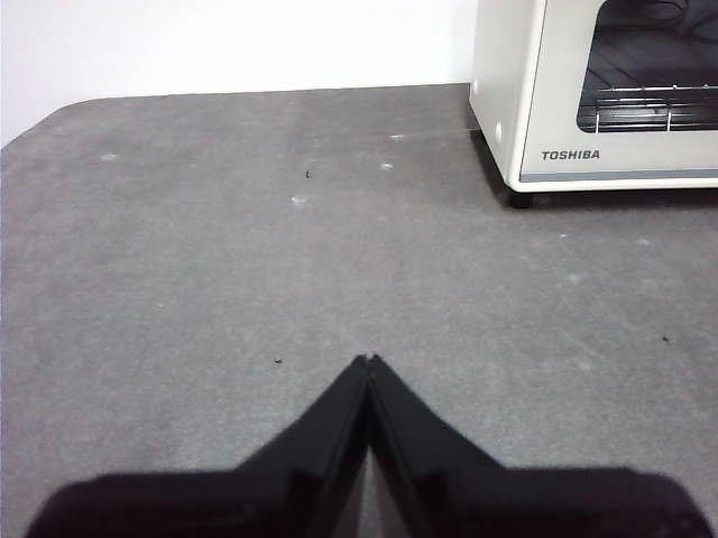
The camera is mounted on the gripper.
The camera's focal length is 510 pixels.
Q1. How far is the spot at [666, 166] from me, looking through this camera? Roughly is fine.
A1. About 37 centimetres

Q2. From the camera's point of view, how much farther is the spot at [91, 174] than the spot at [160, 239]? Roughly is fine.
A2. About 10 centimetres

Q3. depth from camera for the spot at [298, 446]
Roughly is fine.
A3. About 9 centimetres

